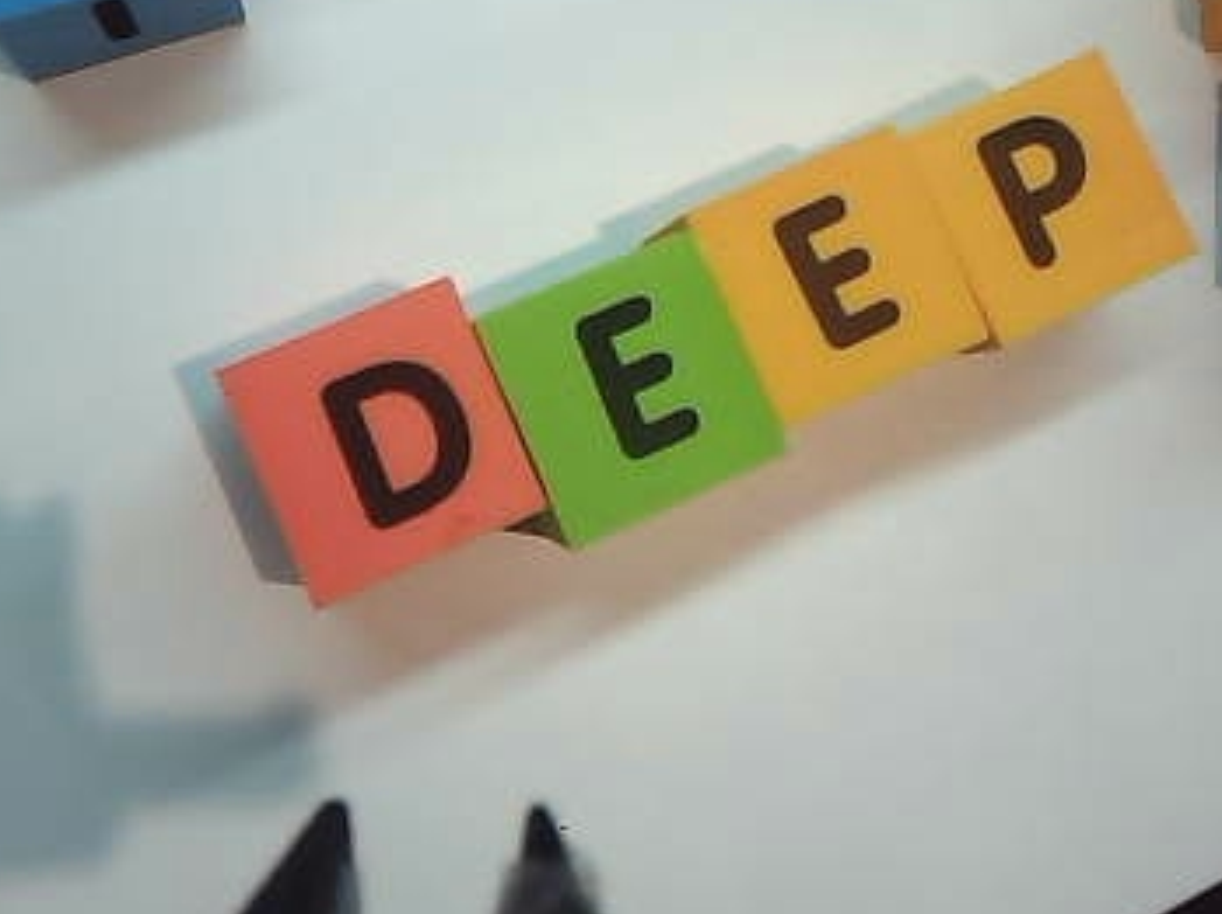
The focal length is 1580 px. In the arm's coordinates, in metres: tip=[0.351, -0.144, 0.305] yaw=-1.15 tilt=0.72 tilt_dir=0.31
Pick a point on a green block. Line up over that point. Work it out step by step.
Green block: pixel (625, 369)
Going straight down, the gripper lands at: (421, 648)
Error right in the image ≈ 0.038 m
Error up in the image ≈ 0.058 m
Image right, in the arm's axes = (cos(yaw), sin(yaw)) = (cos(-1.15), sin(-1.15)) = (0.408, -0.913)
Image up, in the arm's axes = (-sin(yaw), cos(yaw)) = (0.913, 0.408)
Move = error right · image right + error up · image up = 0.038 · (0.408, -0.913) + 0.058 · (0.913, 0.408) = (0.068, -0.011) m
Target = tip + move = (0.351, -0.144) + (0.068, -0.011) = (0.419, -0.155) m
Length of the move = √(0.068² + (-0.011)²) = 0.069 m
Lined up to begin with (within 0.02 m)? 0.069 ≥ 0.02, so no
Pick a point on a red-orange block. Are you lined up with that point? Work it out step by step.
Red-orange block: pixel (376, 421)
Going straight down, the gripper lands at: (421, 648)
Error right in the image ≈ -0.011 m
Error up in the image ≈ 0.046 m
Image right, in the arm's axes = (cos(yaw), sin(yaw)) = (cos(-1.15), sin(-1.15)) = (0.408, -0.913)
Image up, in the arm's axes = (-sin(yaw), cos(yaw)) = (0.913, 0.408)
Move = error right · image right + error up · image up = -0.011 · (0.408, -0.913) + 0.046 · (0.913, 0.408) = (0.038, 0.029) m
Target = tip + move = (0.351, -0.144) + (0.038, 0.029) = (0.389, -0.115) m
Length of the move = √(0.038² + 0.029²) = 0.048 m
Lined up (within 0.02 m)? 0.048 ≥ 0.02, so no
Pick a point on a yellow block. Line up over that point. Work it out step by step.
Yellow block: pixel (1062, 211)
Going straight down, the gripper lands at: (421, 648)
Error right in the image ≈ 0.132 m
Error up in the image ≈ 0.095 m
Image right, in the arm's axes = (cos(yaw), sin(yaw)) = (cos(-1.15), sin(-1.15)) = (0.408, -0.913)
Image up, in the arm's axes = (-sin(yaw), cos(yaw)) = (0.913, 0.408)
Move = error right · image right + error up · image up = 0.132 · (0.408, -0.913) + 0.095 · (0.913, 0.408) = (0.141, -0.082) m
Target = tip + move = (0.351, -0.144) + (0.141, -0.082) = (0.492, -0.226) m
Length of the move = √(0.141² + (-0.082)²) = 0.163 m
Lined up to begin with (within 0.02 m)? 0.163 ≥ 0.02, so no
